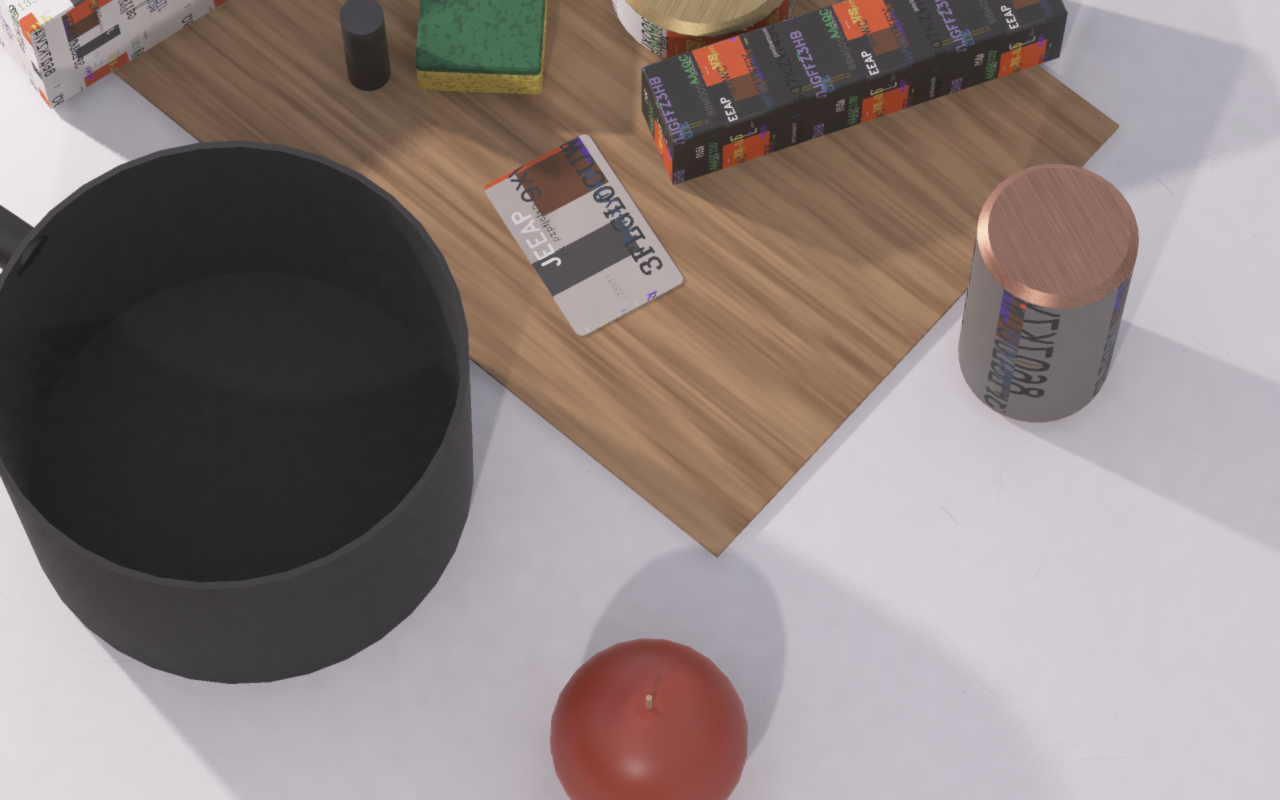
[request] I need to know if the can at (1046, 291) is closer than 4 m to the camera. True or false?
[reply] True
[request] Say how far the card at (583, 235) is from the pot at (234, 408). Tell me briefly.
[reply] They're about 0.17 m apart.
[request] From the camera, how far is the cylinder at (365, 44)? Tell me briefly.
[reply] 1.75 m.
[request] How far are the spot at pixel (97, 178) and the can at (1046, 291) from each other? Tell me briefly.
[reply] ~0.39 m
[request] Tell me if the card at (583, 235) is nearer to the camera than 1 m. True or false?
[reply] False
